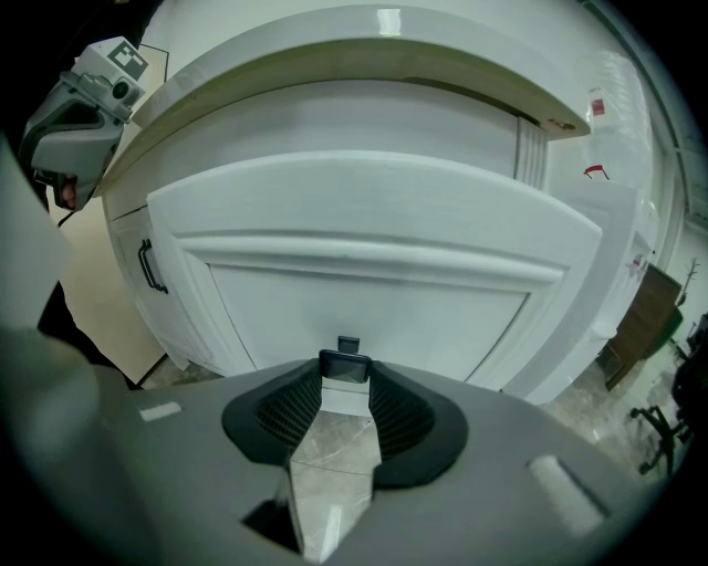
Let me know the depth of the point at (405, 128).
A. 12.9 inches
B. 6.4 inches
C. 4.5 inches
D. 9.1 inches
C.
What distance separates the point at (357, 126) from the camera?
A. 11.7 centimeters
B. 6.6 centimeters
A.
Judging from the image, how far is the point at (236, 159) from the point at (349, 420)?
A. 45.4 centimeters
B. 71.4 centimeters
B.
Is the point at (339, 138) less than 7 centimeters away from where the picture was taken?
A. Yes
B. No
B.
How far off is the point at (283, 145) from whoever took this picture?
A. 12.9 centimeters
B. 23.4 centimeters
A.
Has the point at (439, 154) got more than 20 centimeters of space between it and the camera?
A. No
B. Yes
A.
